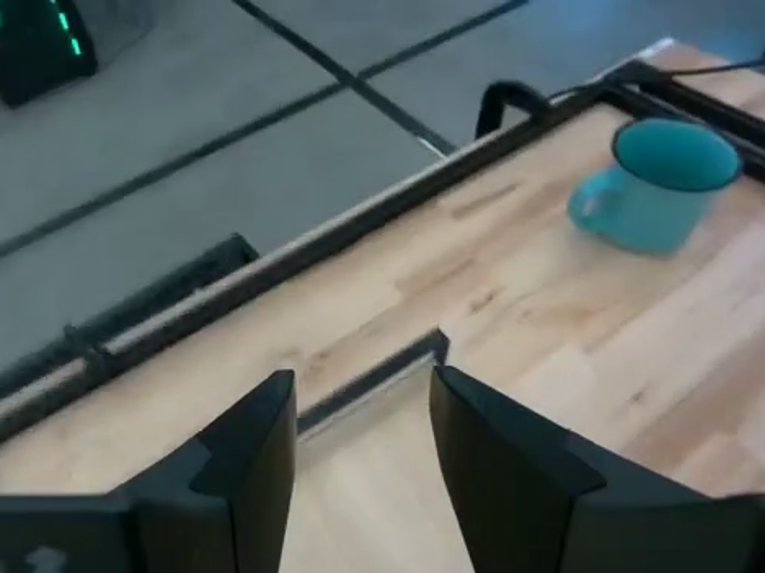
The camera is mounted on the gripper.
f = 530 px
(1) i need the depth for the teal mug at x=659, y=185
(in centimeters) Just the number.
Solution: 47.8
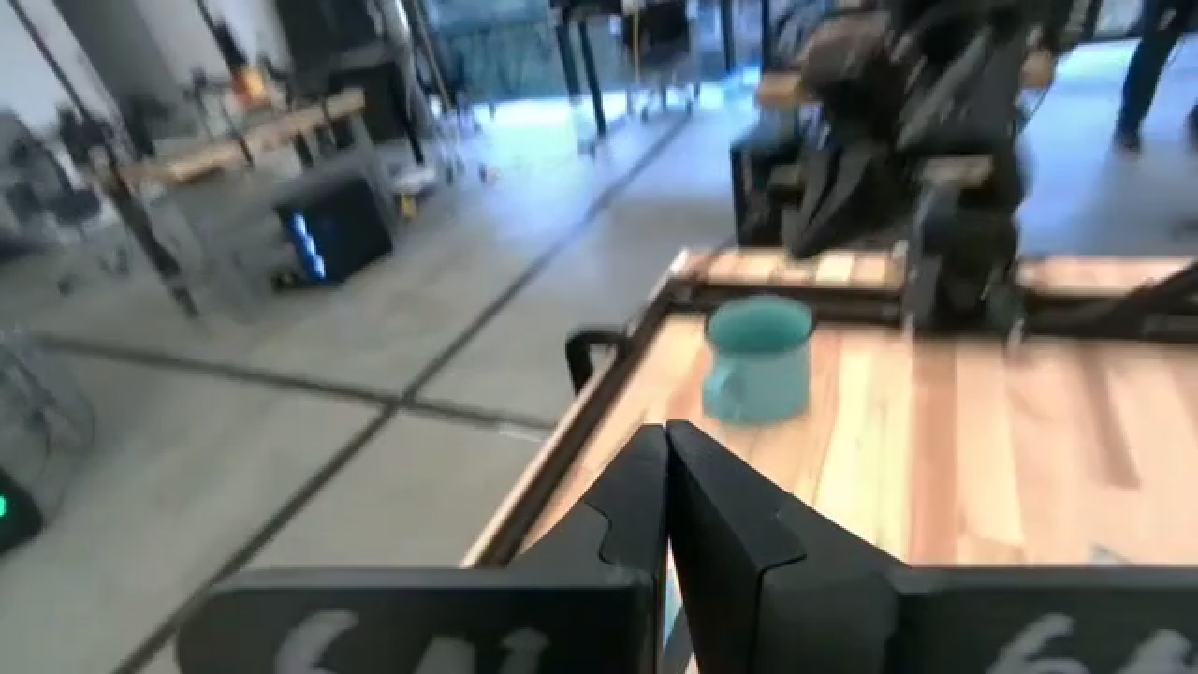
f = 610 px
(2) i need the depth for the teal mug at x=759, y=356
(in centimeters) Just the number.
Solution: 58.3
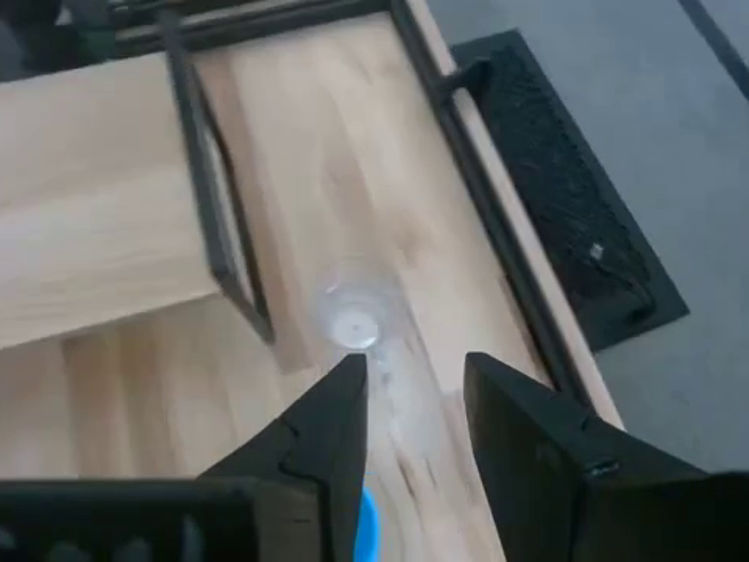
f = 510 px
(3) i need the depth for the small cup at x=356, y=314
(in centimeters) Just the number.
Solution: 46.0
